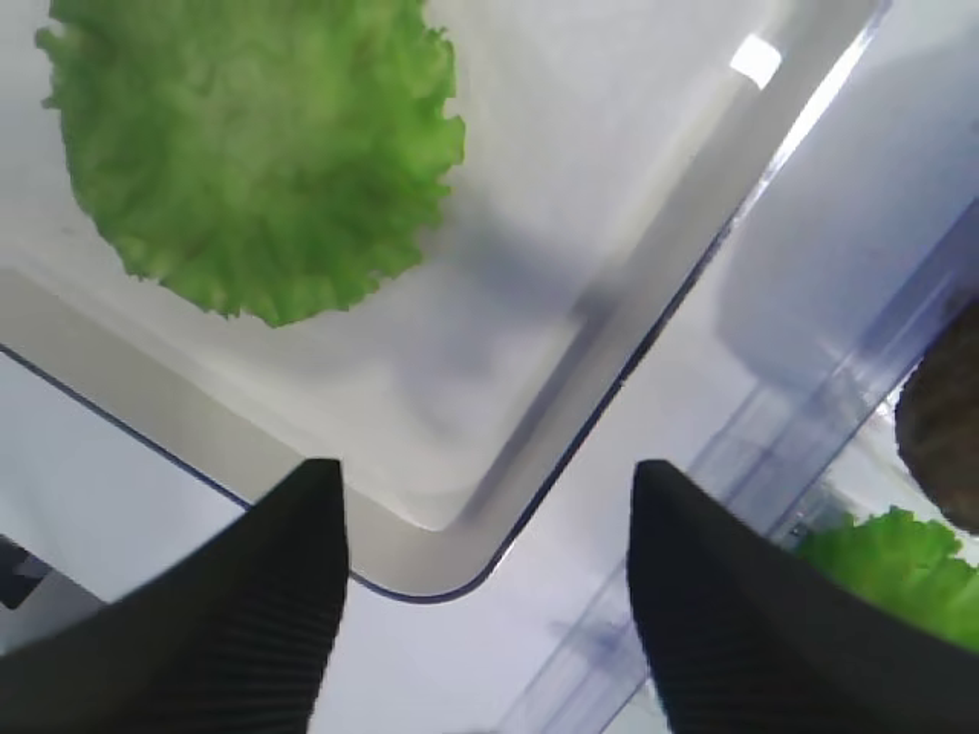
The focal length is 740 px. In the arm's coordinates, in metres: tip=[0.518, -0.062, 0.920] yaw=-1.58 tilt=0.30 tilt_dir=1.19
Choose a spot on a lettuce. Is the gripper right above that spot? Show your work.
Lettuce: at (263, 149)
Going straight down, the gripper lands at: (583, 344)
Error right in the picture ~ -0.082 m
Error up in the picture ~ 0.053 m
Picture right, in the arm's axes = (cos(yaw), sin(yaw)) = (cos(-1.58), sin(-1.58)) = (-0.009, -1.000)
Picture up, in the arm's axes = (-sin(yaw), cos(yaw)) = (1.000, -0.009)
Move = error right * picture right + error up * picture up = -0.082 * (-0.009, -1.000) + 0.053 * (1.000, -0.009) = (0.054, 0.082) m
Goal = tip + move = (0.518, -0.062) + (0.054, 0.082) = (0.572, 0.020) m
Distance to move = sqrt(0.054**2 + 0.082**2) = 0.098 m
Lined up (within 0.02 m)? 0.098 >= 0.02, so no
